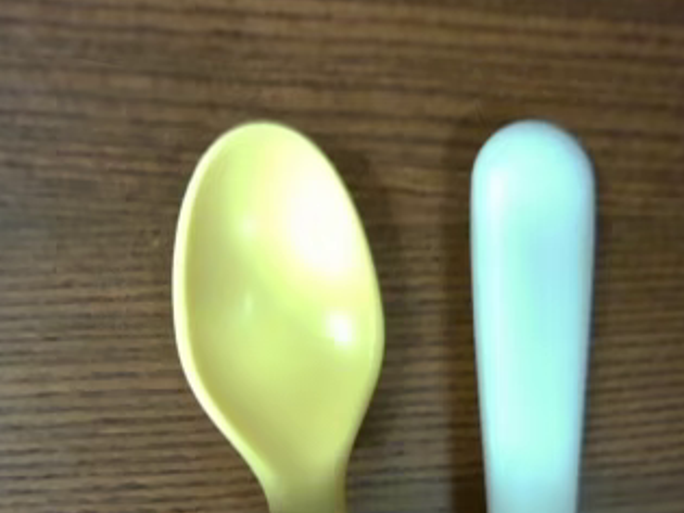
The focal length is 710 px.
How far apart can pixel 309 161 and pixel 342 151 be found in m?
0.014

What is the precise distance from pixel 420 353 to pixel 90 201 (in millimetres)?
62

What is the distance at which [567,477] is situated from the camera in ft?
0.387

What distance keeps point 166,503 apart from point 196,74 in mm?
73

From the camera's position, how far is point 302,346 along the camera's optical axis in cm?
11.2

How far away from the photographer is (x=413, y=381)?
124mm

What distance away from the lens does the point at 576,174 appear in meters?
0.121

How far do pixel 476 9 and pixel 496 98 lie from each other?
0.053 feet

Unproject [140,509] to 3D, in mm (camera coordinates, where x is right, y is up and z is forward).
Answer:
(-34, -43, 116)

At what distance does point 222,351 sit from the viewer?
11.0 cm

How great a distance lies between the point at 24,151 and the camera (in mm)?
117

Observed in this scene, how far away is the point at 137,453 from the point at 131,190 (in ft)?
0.146

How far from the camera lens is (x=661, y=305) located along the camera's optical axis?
0.132m

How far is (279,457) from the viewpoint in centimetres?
10.8

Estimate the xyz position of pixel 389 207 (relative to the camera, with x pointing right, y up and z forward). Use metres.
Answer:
(0.008, 0.008, 0.125)

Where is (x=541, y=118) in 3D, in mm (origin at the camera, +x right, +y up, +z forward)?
(36, 25, 130)

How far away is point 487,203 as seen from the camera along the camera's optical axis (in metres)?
0.119

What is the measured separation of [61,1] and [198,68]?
0.081 feet
